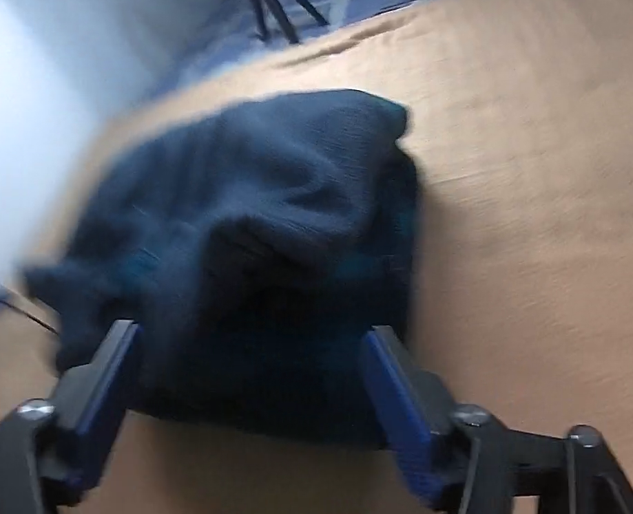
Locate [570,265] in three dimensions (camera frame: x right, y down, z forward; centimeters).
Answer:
(15.5, 0.9, 22.3)

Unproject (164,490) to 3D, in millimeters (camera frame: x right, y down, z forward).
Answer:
(-98, 167, 251)

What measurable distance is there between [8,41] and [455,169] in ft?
2.423

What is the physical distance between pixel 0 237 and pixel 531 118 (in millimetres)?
725

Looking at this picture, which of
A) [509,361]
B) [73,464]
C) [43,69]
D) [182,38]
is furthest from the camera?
[182,38]

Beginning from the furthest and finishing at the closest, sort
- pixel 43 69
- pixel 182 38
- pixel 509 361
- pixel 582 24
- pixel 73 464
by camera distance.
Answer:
pixel 182 38
pixel 43 69
pixel 582 24
pixel 509 361
pixel 73 464

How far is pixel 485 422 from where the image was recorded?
7.9cm

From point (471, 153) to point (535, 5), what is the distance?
247 mm

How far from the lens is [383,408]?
10.2cm

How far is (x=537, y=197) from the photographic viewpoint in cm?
25.9

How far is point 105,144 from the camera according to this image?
66.9cm

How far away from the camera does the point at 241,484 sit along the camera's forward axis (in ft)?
0.768

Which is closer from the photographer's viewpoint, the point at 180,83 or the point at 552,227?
the point at 552,227

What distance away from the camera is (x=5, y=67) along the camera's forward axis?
526 mm

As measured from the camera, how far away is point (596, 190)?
0.782 feet

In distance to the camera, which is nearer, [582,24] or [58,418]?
[58,418]

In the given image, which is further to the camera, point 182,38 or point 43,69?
point 182,38

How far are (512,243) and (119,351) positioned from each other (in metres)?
0.235

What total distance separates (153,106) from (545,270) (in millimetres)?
677

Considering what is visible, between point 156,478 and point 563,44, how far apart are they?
19.95 inches

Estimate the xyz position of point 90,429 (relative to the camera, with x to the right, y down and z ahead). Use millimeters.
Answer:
(-41, 34, 67)

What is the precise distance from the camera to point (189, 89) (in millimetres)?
647

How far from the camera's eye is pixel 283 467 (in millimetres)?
231
